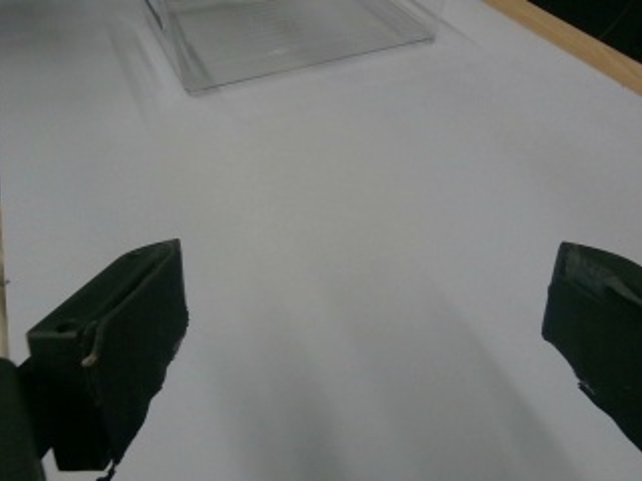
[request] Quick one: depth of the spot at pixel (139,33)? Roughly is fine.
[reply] approximately 0.42 m
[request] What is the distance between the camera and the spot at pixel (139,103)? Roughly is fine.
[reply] approximately 0.35 m
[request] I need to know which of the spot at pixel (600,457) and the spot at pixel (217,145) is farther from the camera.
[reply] the spot at pixel (217,145)
